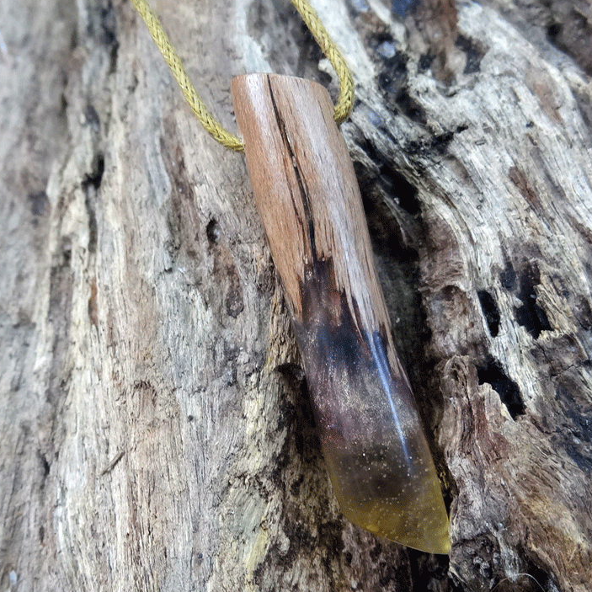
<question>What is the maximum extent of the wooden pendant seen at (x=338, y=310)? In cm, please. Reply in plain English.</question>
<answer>The estimate for the length of the wooden pendant seen at (x=338, y=310) is 5.9 centimetres.</answer>
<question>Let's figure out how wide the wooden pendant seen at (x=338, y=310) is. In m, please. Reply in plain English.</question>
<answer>The true width of the wooden pendant seen at (x=338, y=310) is 0.011 metres.</answer>
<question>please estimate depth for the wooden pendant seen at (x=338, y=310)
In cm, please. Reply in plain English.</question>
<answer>In camera coordinates, the wooden pendant seen at (x=338, y=310) has a depth of 9.6 centimetres.</answer>
